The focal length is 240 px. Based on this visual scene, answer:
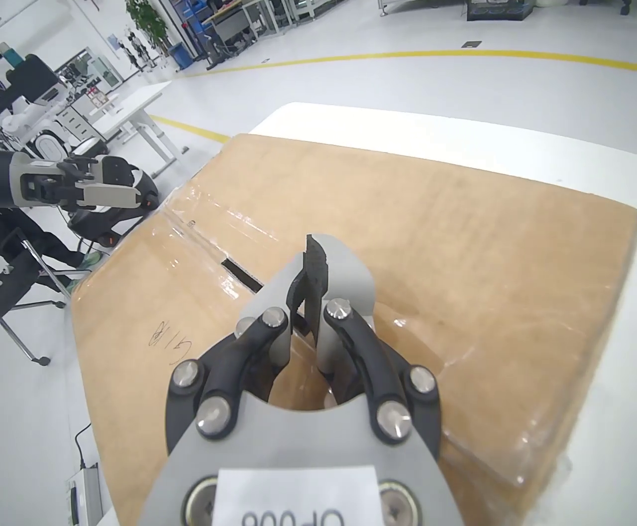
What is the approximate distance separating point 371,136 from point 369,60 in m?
2.215

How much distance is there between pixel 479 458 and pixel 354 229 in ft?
0.348

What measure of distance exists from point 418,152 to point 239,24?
516.4 cm

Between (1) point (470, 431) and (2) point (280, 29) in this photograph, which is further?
(2) point (280, 29)

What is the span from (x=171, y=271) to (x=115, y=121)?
1.941 metres

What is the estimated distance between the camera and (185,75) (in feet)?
14.393

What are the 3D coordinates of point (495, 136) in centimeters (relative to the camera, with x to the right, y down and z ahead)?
(27.1, -17.1, 32.7)

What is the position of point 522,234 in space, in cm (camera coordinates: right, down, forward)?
(9.3, -0.9, 9.9)

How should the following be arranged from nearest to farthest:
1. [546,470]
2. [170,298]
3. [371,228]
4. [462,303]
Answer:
[546,470], [462,303], [371,228], [170,298]

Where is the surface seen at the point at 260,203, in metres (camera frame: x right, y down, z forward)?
(-0.038, -0.038, 0.180)

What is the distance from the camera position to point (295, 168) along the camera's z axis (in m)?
0.184

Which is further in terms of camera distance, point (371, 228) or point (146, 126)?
point (146, 126)

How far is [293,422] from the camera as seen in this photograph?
0.185 ft

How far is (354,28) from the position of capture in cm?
261.6

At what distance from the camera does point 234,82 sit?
121.38 inches

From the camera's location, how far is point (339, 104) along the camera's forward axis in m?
1.795

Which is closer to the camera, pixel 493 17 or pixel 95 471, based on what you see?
pixel 95 471

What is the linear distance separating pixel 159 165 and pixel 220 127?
2.320ft

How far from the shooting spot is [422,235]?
11.7 centimetres

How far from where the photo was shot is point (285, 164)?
193 mm

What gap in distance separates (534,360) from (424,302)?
42 mm

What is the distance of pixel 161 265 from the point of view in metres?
0.188

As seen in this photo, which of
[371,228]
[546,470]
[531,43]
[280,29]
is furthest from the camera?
[280,29]
